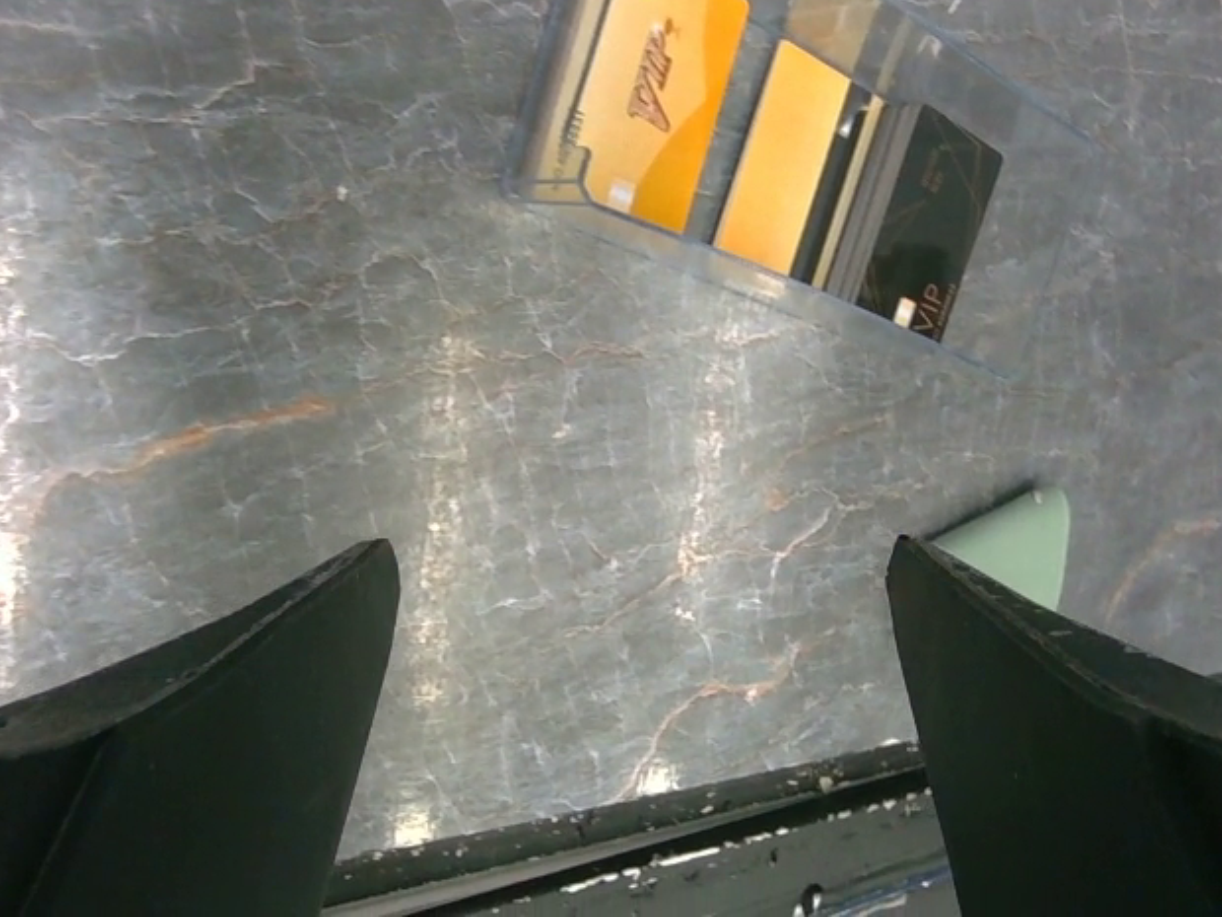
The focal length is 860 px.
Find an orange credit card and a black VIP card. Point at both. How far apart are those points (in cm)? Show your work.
Orange credit card: at (659, 73), depth ≈ 27.2 cm
Black VIP card: at (949, 166), depth ≈ 33.3 cm
Offset in the image plane ≈ 11.4 cm
Depth offset = 33.3 - 27.2 = 6.1 cm
Distance = sqrt(offset in the image plane^2 + depth offset^2) = sqrt(11.4^2 + 6.1^2) = 12.9 cm
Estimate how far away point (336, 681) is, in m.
0.12
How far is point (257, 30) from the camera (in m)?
0.23
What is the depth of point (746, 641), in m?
0.38
